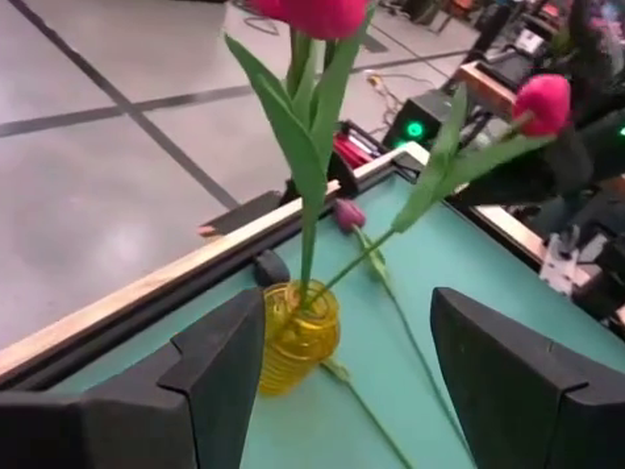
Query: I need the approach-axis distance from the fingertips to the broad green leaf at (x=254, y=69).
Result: 128 mm.
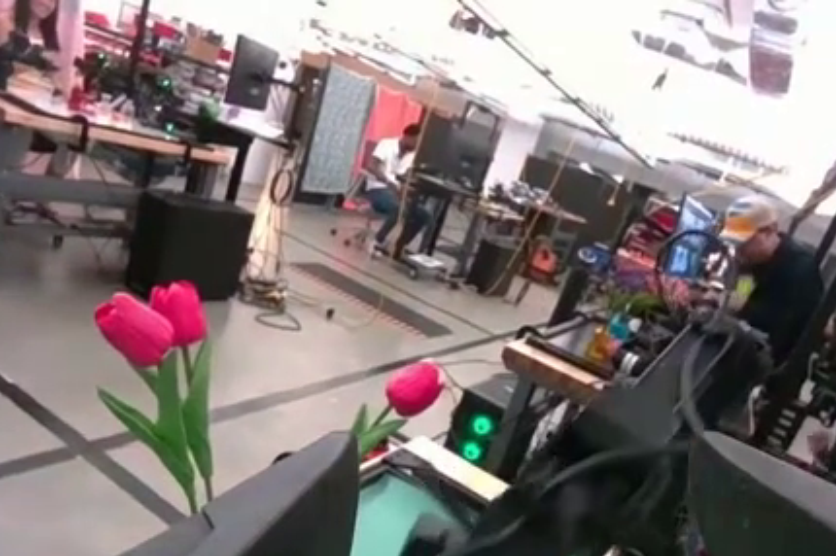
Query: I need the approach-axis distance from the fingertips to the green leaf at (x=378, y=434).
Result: 342 mm.
